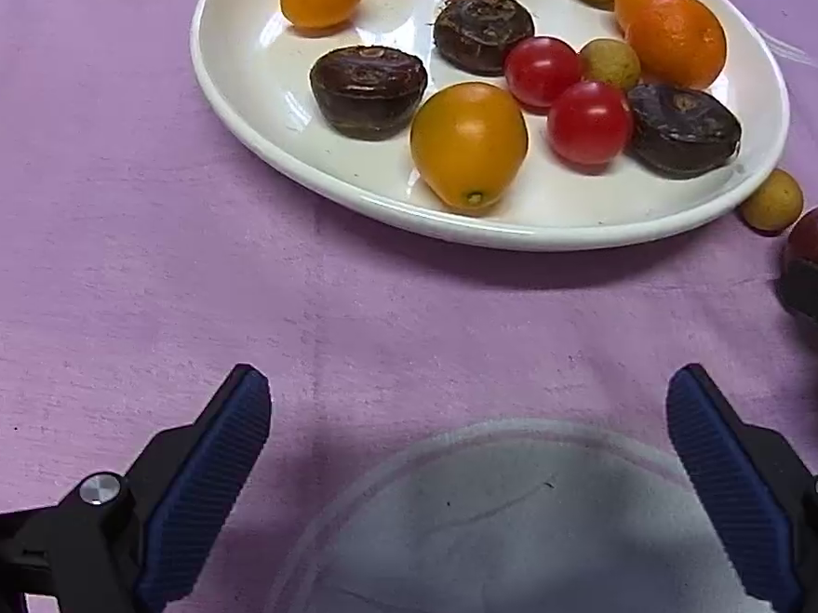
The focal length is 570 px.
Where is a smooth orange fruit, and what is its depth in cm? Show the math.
Pixel: (467, 137)
Edges: (428, 184), (514, 98)
Apparent size = √((514 - 428)² + (184 - 98)²) = 122 px
True size ≈ 3.8 cm
Depth = focal length × true size / apparent size = 570 × 3.8 / 122 = 17.8 cm
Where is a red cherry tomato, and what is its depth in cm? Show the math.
Pixel: (586, 120)
Edges: (547, 123), (632, 123)
Apparent size = 632 - 547 = 85 px
True size ≈ 3.0 cm
Depth = focal length × true size / apparent size = 570 × 3.0 / 85 = 20.1 cm
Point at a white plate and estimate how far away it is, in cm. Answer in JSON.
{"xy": [250, 61], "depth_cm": 21.5}
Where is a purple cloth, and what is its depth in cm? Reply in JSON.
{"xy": [7, 250], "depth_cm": 16.0}
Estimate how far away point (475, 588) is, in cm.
12.5
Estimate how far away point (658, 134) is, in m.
0.196
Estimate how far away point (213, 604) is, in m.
0.112
